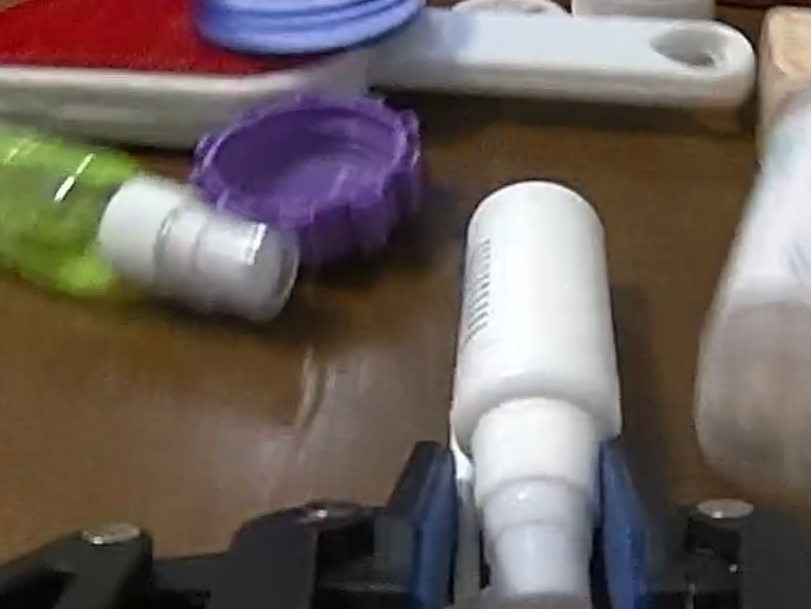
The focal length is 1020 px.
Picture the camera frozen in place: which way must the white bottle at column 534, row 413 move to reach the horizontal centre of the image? Left
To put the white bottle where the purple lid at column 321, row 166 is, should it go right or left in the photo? Left
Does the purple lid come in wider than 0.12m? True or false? False
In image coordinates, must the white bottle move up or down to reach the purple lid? Up
